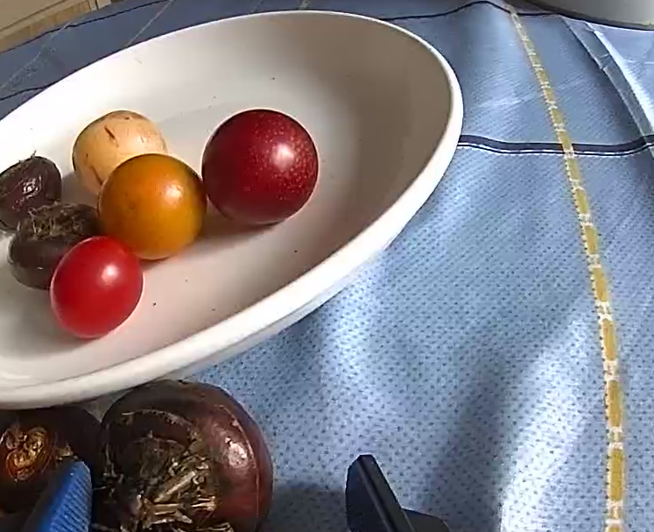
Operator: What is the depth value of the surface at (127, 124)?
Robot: Looking through the camera, the surface at (127, 124) is about 0.208 meters away.
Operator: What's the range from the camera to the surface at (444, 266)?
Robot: The surface at (444, 266) lies at roughly 0.174 meters from the camera.
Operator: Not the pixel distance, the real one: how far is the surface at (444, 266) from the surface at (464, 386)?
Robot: The 3D distance between the surface at (444, 266) and the surface at (464, 386) comes to 0.046 meters.
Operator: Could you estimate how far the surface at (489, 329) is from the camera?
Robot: From the viewpoint of this photo, the surface at (489, 329) is 0.152 meters away.
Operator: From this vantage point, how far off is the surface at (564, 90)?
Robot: The depth of the surface at (564, 90) is 0.240 meters.
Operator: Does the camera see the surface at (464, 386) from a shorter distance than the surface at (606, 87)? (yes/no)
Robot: yes
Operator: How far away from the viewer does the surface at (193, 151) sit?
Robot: The surface at (193, 151) sits 0.244 meters from the camera.
